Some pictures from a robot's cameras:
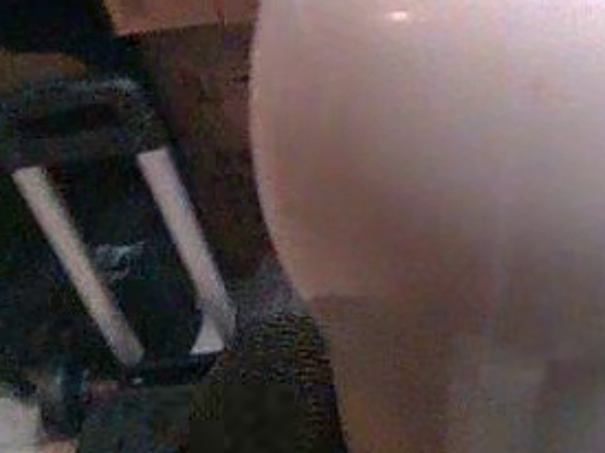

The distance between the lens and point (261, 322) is 71mm.
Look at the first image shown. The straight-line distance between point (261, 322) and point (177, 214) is 739mm.
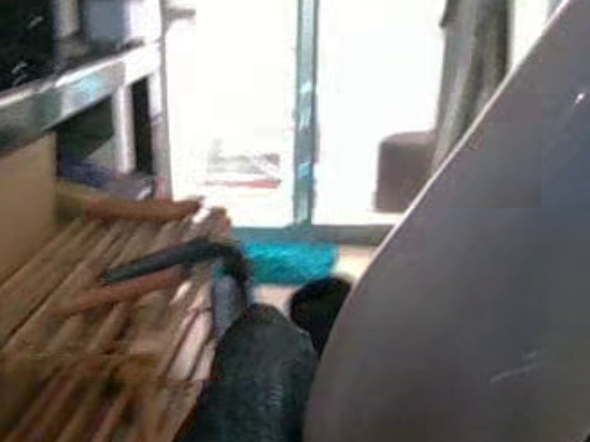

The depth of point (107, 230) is 1136mm.
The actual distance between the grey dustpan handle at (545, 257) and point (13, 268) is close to 1032mm.
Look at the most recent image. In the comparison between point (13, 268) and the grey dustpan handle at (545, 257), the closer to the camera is the grey dustpan handle at (545, 257).
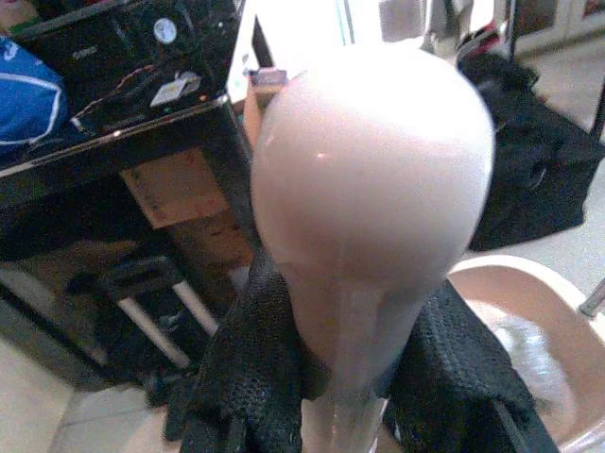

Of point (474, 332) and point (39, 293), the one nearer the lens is point (474, 332).
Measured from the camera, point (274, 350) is 62mm away.
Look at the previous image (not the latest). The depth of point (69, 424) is 878mm.
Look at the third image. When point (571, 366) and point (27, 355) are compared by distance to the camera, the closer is point (571, 366).
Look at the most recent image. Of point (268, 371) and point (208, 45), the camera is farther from point (208, 45).
